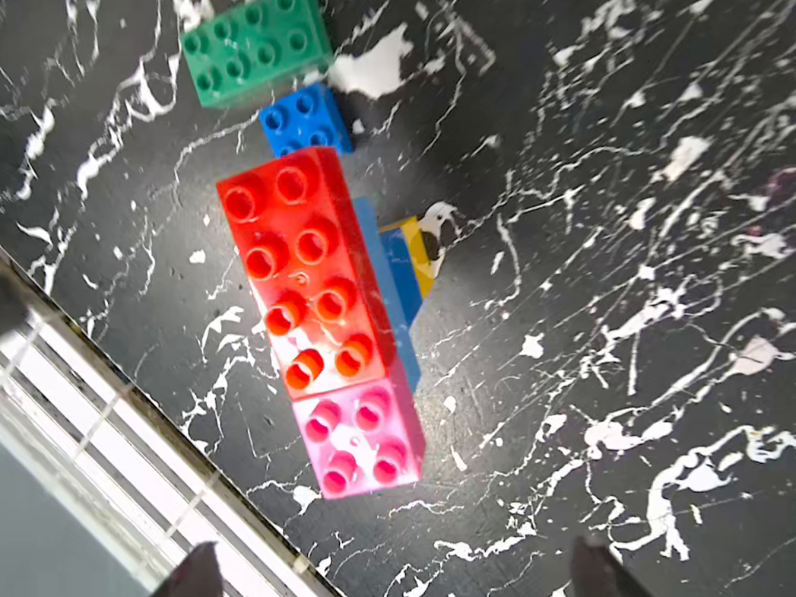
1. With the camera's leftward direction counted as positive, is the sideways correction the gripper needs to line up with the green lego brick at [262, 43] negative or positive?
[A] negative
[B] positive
[B] positive
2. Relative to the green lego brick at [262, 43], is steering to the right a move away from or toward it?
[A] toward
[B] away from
[B] away from
